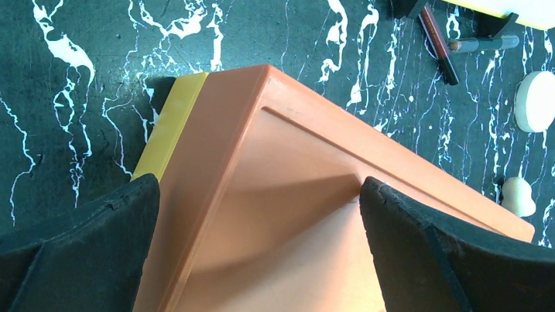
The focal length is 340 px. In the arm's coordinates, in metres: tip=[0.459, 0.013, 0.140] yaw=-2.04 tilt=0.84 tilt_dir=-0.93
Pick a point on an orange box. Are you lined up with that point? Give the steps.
Orange box: at (289, 207)
Going straight down, the gripper lands at: (258, 180)
Error right in the picture ≈ 0.009 m
Error up in the picture ≈ -0.010 m
Picture right, in the arm's axes = (cos(yaw), sin(yaw)) = (cos(-2.04), sin(-2.04)) = (-0.452, -0.892)
Picture up, in the arm's axes = (-sin(yaw), cos(yaw)) = (0.892, -0.452)
Move = error right × picture right + error up × picture up = 0.009 × (-0.452, -0.892) + (-0.010) × (0.892, -0.452) = (-0.013, -0.004) m
Target = tip + move = (0.459, 0.013) + (-0.013, -0.004) = (0.446, 0.009) m
Distance to move = √((-0.013)² + (-0.004)²) = 0.014 m
Lined up (within 0.02 m)? 0.014 < 0.02, so yes
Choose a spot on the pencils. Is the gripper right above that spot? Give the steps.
Pencils: at (436, 33)
Going straight down, the gripper lands at: (258, 180)
Error right in the picture ≈ 0.268 m
Error up in the picture ≈ 0.102 m
Picture right, in the arm's axes = (cos(yaw), sin(yaw)) = (cos(-2.04), sin(-2.04)) = (-0.452, -0.892)
Picture up, in the arm's axes = (-sin(yaw), cos(yaw)) = (0.892, -0.452)
Move = error right × picture right + error up × picture up = 0.268 × (-0.452, -0.892) + 0.102 × (0.892, -0.452) = (-0.030, -0.285) m
Target = tip + move = (0.459, 0.013) + (-0.030, -0.285) = (0.429, -0.272) m
Distance to move = √((-0.030)² + (-0.285)²) = 0.287 m
Lined up (within 0.02 m)? 0.287 ≥ 0.02, so no
